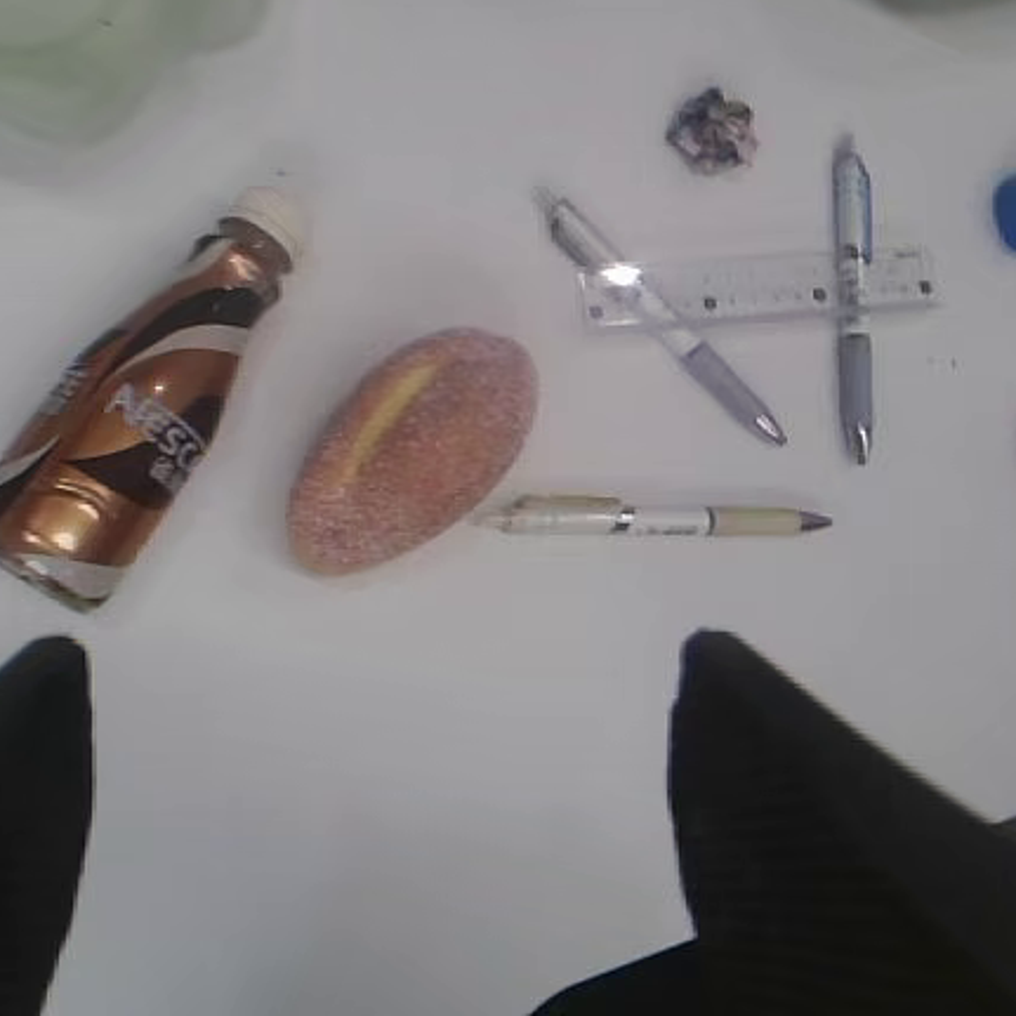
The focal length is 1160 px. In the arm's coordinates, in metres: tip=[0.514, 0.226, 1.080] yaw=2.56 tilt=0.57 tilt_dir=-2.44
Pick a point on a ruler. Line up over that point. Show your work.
Ruler: pixel (762, 286)
Spot straight below the gripper: (213, 644)
Offset right in the image ≈ 0.225 m
Offset up in the image ≈ 0.151 m
Image right, in the arm's axes = (cos(yaw), sin(yaw)) = (cos(2.56), sin(2.56)) = (-0.836, 0.549)
Image up, in the arm's axes = (-sin(yaw), cos(yaw)) = (-0.549, -0.836)
Move = offset right × image right + offset up × image up = 0.225 × (-0.836, 0.549) + 0.151 × (-0.549, -0.836) = (-0.271, -0.003) m
Target = tip + move = (0.514, 0.226) + (-0.271, -0.003) = (0.243, 0.223) m
Length of the move = √((-0.271)² + (-0.003)²) = 0.271 m
Lined up before moving (within 0.02 m)? 0.271 ≥ 0.02, so no
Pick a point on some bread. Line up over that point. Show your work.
Bread: pixel (432, 427)
Spot straight below the gripper: (213, 644)
Offset right in the image ≈ 0.068 m
Offset up in the image ≈ 0.075 m
Image right, in the arm's axes = (cos(yaw), sin(yaw)) = (cos(2.56), sin(2.56)) = (-0.836, 0.549)
Image up, in the arm's axes = (-sin(yaw), cos(yaw)) = (-0.549, -0.836)
Move = offset right × image right + offset up × image up = 0.068 × (-0.836, 0.549) + 0.075 × (-0.549, -0.836) = (-0.098, -0.025) m
Target = tip + move = (0.514, 0.226) + (-0.098, -0.025) = (0.416, 0.201) m
Length of the move = √((-0.098)² + (-0.025)²) = 0.101 m
Lined up before moving (within 0.02 m)? 0.101 ≥ 0.02, so no
